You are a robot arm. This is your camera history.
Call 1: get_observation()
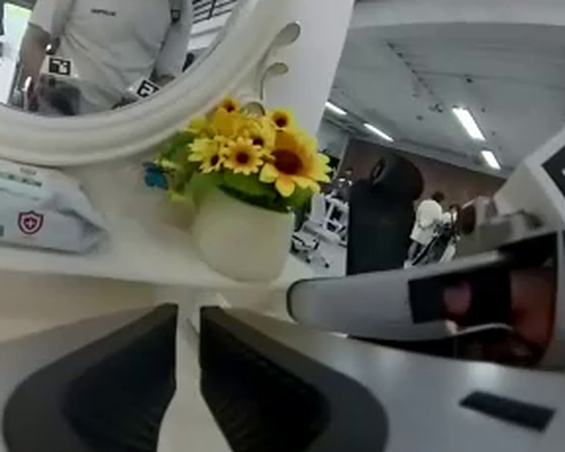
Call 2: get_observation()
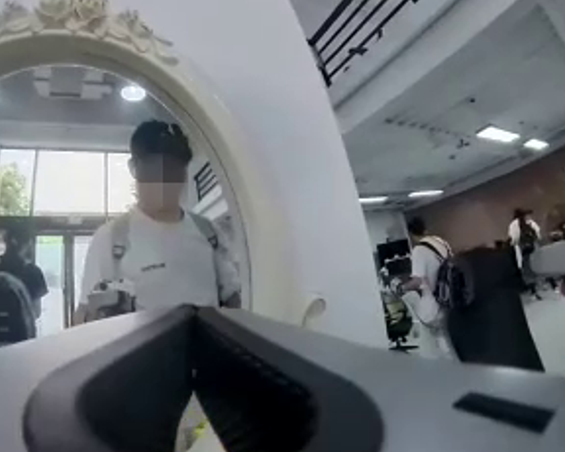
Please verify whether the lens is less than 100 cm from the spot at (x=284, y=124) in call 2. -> yep
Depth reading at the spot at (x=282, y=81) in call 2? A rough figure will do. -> 51 cm
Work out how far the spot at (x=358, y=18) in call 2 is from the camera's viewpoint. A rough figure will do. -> 289 cm
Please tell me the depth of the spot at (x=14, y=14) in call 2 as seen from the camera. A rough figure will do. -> 20 cm
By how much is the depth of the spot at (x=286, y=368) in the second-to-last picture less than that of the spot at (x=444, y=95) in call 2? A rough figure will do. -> 297 cm
